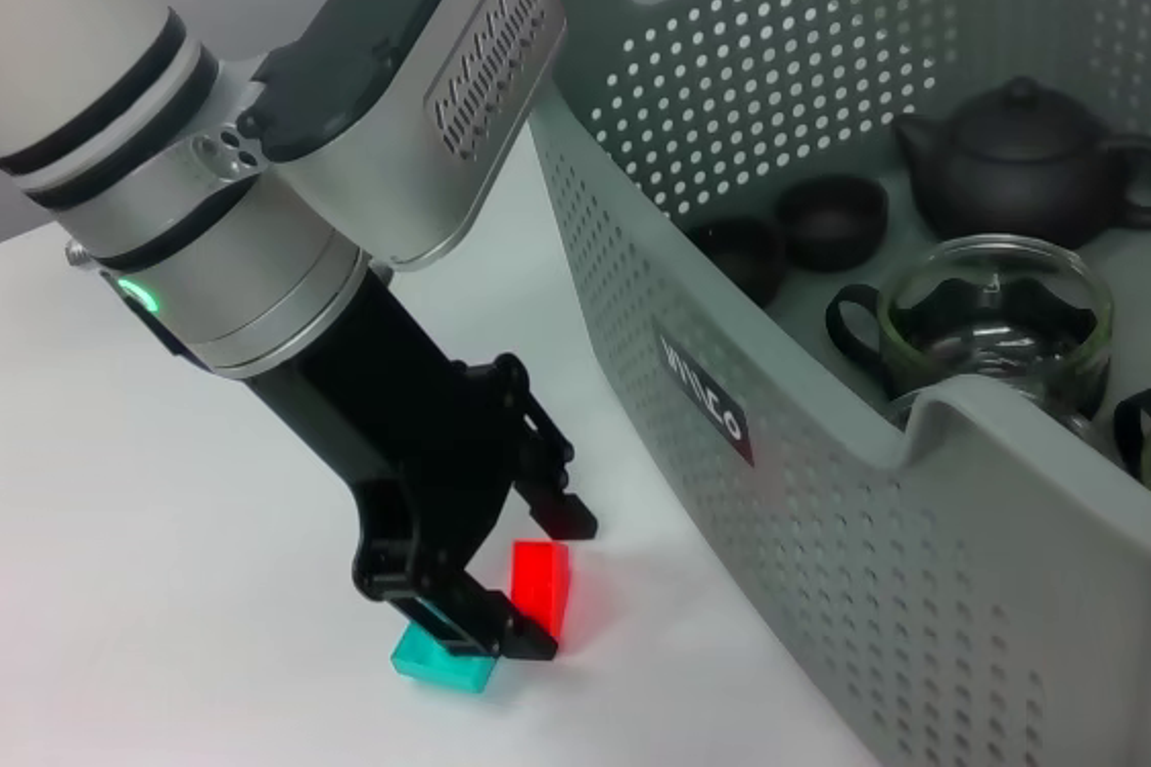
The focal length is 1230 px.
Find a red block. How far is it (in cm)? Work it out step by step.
Location: (538, 594)
Opposite edges: (540, 540), (540, 624)
Apparent size = 624 - 540 = 84 px
Physical size ≈ 2.7 cm
Depth = focal length · physical size / apparent size = 1230 · 2.7 / 84 = 39.5 cm
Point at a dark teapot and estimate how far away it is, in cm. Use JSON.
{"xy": [1021, 164], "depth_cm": 48.4}
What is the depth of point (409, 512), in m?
0.34
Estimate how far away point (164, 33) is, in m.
0.27
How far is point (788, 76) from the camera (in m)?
0.52
